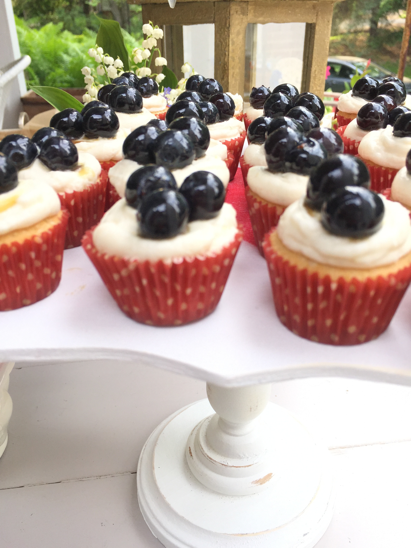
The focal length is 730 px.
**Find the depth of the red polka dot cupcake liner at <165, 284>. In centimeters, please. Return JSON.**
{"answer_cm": 23.4}

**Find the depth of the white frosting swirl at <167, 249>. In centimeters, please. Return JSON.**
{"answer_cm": 22.6}

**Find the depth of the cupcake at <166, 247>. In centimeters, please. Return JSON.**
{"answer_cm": 22.6}

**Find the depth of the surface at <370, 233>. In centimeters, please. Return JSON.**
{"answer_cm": 22.1}

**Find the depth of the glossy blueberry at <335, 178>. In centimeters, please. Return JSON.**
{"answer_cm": 22.0}

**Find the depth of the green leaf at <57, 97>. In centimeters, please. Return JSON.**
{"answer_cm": 45.9}

